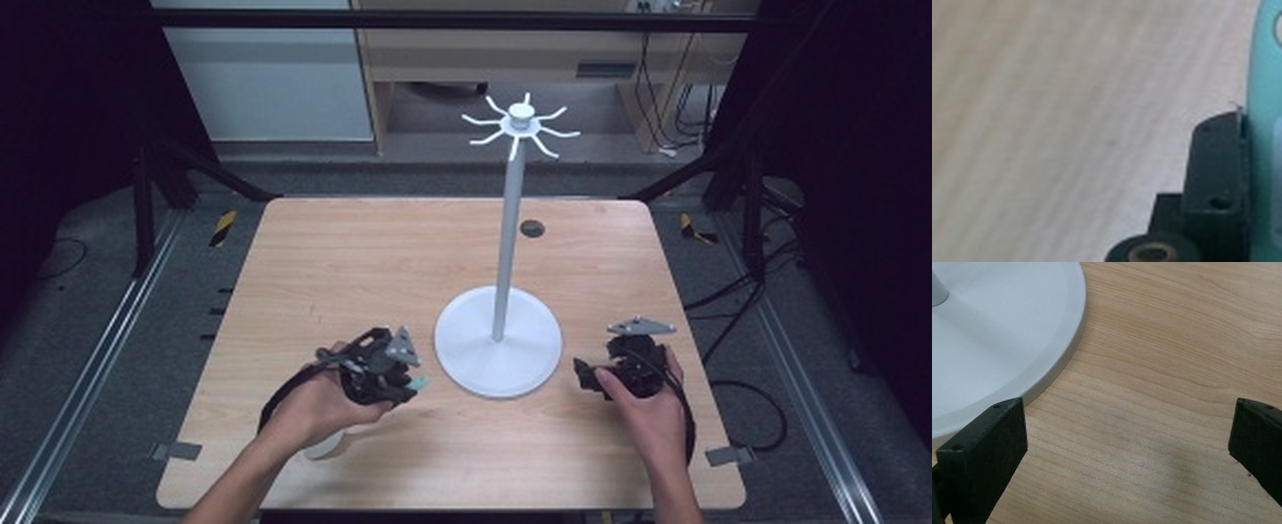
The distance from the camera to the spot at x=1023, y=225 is 185 mm.
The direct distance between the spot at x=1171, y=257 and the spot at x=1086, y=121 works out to 116 mm.
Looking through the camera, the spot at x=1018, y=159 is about 189 mm away.
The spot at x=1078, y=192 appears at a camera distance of 182 mm.
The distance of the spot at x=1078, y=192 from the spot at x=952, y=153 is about 42 mm.
